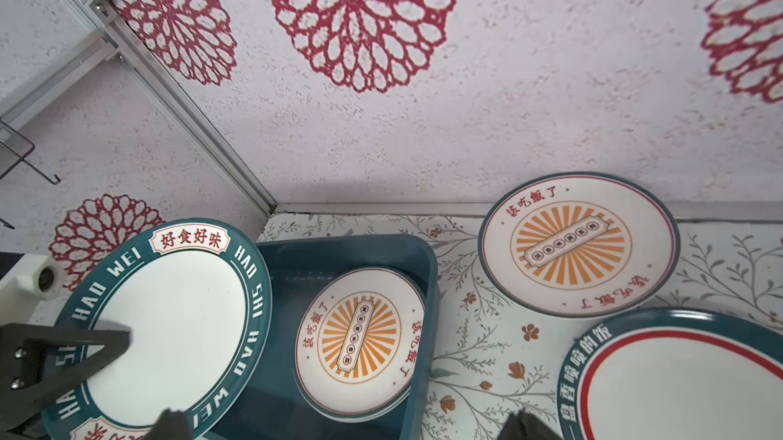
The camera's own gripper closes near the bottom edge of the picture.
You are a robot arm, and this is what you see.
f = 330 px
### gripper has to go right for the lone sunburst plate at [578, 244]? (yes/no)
yes

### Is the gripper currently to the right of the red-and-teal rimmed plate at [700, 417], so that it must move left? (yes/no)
no

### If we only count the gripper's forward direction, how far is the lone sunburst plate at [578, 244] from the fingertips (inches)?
around 10.0in

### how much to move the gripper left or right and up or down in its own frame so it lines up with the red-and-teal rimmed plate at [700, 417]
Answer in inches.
10.3in right, 5.1in down

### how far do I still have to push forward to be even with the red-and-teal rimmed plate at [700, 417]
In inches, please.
around 3.9in

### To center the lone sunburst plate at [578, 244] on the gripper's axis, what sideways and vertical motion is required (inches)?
9.8in right, 2.8in down

